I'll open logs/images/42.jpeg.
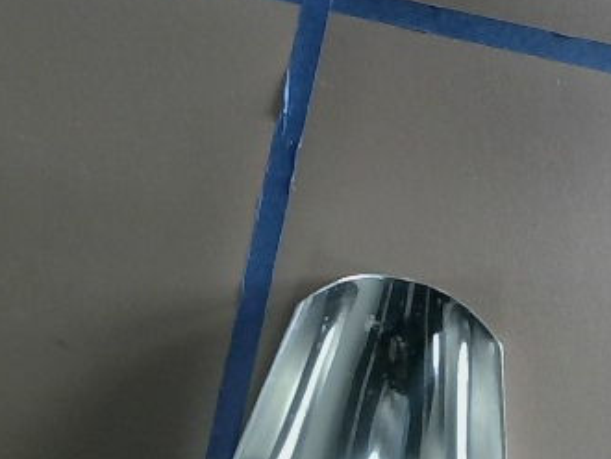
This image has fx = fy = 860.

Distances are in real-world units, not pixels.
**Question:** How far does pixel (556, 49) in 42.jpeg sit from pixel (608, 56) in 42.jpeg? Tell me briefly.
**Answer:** It's about 1.9 centimetres.

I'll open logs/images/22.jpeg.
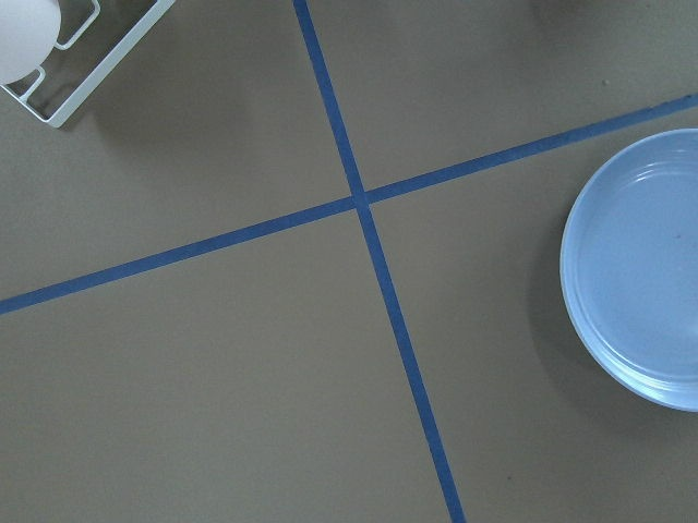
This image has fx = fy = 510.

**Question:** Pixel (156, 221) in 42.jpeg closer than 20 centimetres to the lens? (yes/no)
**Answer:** no

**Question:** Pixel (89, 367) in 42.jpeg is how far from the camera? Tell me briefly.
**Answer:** Estimated at 31.2 centimetres.

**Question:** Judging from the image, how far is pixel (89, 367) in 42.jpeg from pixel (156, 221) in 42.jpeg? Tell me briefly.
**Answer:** About 5.6 centimetres, straight-line.

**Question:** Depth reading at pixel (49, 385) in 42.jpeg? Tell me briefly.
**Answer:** Roughly 31.3 centimetres.

